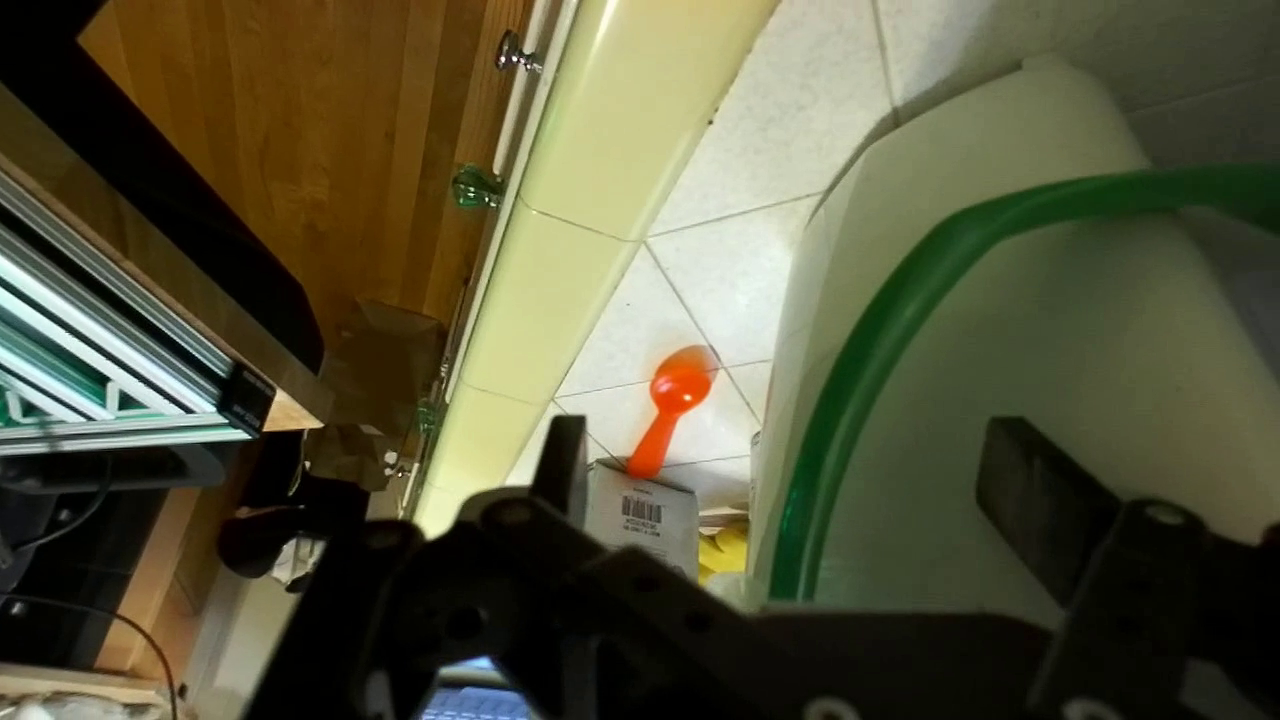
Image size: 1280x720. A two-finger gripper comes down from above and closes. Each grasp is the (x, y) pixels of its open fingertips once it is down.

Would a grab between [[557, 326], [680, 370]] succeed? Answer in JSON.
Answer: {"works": false, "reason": "finger_hits_object"}

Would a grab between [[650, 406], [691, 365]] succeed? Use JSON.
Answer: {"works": false, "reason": "slips"}

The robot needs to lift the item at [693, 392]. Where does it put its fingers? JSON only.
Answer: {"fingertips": [[635, 376], [717, 391]]}

